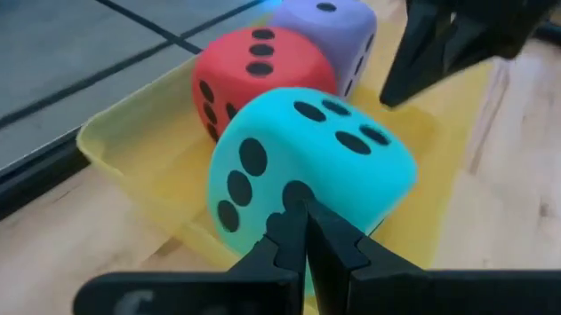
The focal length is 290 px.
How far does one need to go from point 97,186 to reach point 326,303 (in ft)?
0.649

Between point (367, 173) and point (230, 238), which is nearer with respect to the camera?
point (367, 173)

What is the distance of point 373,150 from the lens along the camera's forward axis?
4.73 inches

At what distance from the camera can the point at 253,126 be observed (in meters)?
0.120

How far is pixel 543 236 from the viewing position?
8.14 inches

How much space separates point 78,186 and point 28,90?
1828 millimetres

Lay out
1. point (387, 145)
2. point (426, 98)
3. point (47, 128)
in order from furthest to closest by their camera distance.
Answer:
point (47, 128), point (426, 98), point (387, 145)

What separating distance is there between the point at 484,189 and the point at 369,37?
0.157m

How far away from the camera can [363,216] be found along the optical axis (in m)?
0.105

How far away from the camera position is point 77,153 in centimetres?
21.1

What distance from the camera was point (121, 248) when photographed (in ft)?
0.599

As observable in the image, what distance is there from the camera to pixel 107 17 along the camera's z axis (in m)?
2.100

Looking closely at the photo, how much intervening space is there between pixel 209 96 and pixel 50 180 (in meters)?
0.130

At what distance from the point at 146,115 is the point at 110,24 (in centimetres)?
233.8

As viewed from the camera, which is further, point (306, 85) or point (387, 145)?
point (306, 85)

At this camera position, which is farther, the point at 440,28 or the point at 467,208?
the point at 467,208

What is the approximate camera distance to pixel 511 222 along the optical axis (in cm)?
21.2

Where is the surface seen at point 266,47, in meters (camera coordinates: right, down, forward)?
(-0.009, -0.073, 0.192)

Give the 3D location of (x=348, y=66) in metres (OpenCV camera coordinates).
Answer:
(0.055, -0.074, 0.234)

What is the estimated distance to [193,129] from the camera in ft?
0.779

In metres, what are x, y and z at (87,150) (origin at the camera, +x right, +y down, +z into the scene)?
(-0.101, -0.004, 0.151)

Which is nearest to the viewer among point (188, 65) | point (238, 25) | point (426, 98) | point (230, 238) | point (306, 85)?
point (230, 238)

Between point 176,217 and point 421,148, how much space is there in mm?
211
